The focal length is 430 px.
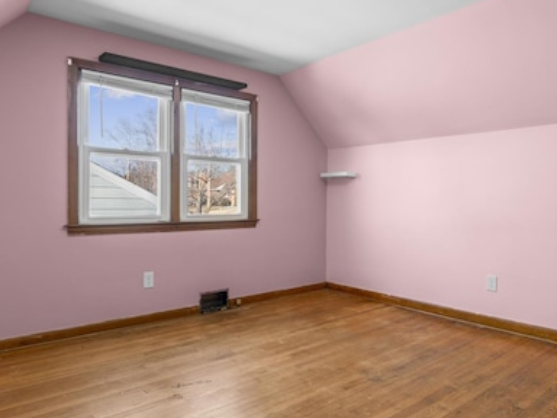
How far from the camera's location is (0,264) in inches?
125

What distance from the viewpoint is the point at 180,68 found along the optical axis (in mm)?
3846

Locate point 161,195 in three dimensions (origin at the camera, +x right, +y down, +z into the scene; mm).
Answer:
(-988, -123, 3878)

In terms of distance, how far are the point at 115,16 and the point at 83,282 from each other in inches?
77.8

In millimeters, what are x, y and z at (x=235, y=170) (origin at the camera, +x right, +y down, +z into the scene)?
(-399, -386, 4342)

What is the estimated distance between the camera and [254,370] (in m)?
2.65

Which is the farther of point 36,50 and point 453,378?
point 36,50

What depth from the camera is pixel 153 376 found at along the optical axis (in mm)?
2632

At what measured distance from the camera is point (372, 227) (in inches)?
176

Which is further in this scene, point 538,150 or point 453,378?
point 538,150

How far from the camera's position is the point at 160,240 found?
3.82 m

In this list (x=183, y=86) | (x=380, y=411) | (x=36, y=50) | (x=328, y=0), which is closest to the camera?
(x=380, y=411)

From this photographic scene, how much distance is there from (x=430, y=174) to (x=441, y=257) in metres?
0.79

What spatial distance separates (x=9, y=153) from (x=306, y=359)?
2.46m

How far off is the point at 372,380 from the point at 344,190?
265 centimetres

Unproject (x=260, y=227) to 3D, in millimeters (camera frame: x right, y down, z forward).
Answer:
(-158, 184, 4416)

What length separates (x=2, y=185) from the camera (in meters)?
3.16

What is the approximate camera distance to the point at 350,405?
7.07 feet

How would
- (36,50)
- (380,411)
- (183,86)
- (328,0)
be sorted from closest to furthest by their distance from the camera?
(380,411)
(328,0)
(36,50)
(183,86)

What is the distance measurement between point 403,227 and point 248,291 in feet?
5.51

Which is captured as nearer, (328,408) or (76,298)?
(328,408)

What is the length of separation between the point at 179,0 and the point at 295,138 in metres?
2.06

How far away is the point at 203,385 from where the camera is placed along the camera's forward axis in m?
2.48
